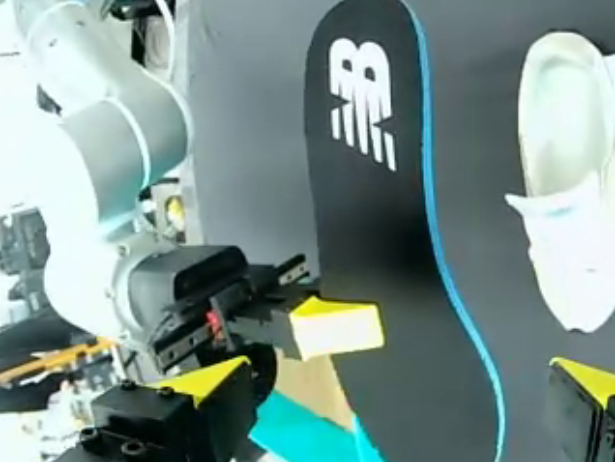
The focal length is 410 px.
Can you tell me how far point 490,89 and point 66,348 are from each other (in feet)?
8.404

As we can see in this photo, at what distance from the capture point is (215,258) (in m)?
0.262

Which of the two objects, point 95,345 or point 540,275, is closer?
point 540,275

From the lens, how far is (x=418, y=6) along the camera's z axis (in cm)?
43.2

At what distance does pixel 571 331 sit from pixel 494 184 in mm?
193

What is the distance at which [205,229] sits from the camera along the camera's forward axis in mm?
921

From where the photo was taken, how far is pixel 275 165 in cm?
68.5

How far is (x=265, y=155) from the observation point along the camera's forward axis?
701mm

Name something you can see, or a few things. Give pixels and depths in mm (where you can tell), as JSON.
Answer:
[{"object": "shoe", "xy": [579, 192], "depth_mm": 220}, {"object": "insole", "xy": [397, 261]}]

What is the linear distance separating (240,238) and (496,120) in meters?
0.552

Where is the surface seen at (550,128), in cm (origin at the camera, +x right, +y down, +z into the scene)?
(19.9, -8.6, 28.9)

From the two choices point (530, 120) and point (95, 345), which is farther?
point (95, 345)

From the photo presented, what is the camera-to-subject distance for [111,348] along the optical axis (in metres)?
2.497

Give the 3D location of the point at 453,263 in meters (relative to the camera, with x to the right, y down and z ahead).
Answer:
(0.177, 0.042, 0.477)

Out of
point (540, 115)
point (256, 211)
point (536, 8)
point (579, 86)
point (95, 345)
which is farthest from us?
point (95, 345)

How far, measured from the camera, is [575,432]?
0.225 ft

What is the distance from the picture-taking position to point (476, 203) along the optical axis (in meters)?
0.437

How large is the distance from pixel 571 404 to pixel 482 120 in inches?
15.62
